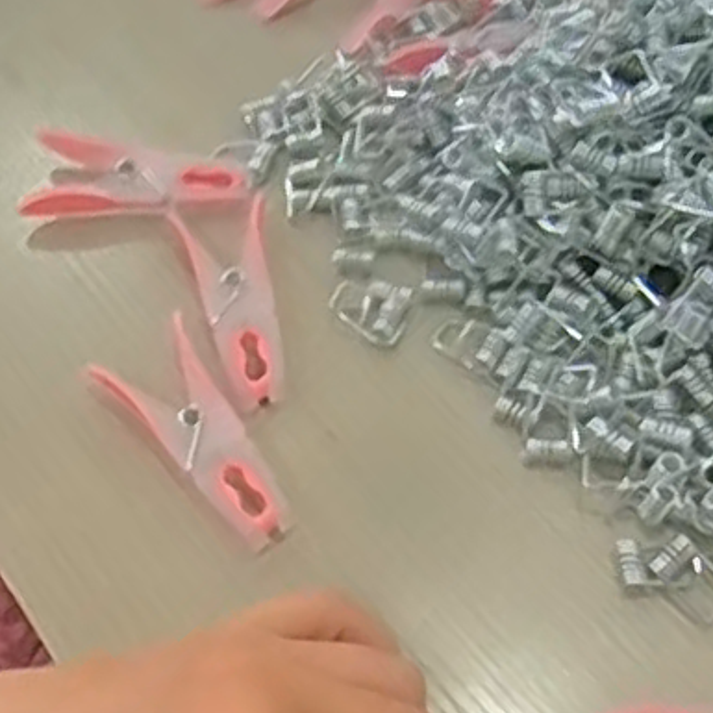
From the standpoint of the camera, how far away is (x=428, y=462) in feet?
1.087

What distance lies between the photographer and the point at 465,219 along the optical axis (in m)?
0.350

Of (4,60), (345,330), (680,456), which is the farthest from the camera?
(4,60)

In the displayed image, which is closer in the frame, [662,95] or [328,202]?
[662,95]

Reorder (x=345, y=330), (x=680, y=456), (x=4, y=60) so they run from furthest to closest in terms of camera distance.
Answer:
(x=4, y=60)
(x=345, y=330)
(x=680, y=456)

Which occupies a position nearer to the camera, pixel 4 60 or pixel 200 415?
pixel 200 415

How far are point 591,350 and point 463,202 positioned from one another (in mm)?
64

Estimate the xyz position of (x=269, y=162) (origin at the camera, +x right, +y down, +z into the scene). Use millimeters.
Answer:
(-31, -70, 390)

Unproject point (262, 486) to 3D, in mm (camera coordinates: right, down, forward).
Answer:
(-27, 38, 314)

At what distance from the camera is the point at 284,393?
1.105ft

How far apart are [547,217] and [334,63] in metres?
0.116

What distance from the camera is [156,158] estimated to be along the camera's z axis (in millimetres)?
380

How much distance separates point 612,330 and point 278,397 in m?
0.106

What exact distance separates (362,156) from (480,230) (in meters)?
0.066

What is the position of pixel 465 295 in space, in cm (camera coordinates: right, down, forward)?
(3.5, -2.0, 35.4)

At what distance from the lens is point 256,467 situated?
319 millimetres

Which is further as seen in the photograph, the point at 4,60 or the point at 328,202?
the point at 4,60

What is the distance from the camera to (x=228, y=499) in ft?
1.028

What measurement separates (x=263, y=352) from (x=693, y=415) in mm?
132

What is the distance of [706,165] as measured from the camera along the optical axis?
333 millimetres

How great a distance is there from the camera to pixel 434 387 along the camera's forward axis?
1.125 ft

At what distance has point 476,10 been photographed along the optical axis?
0.427 meters
